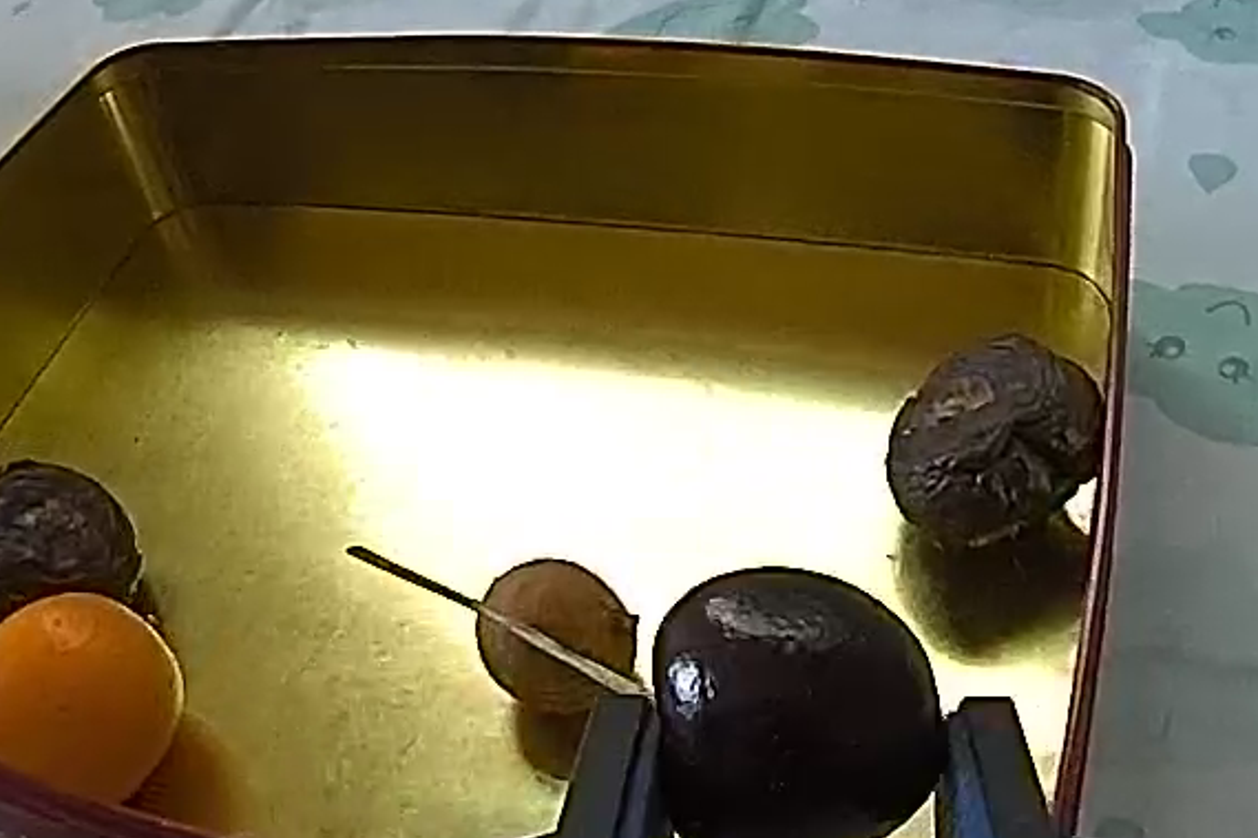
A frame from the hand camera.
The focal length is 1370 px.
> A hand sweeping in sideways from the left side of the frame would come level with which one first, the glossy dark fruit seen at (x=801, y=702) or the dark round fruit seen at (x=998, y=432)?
the glossy dark fruit
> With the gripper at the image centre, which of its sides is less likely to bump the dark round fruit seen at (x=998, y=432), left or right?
left
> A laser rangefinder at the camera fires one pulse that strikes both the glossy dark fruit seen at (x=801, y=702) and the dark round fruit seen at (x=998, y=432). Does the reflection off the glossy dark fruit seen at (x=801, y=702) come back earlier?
yes
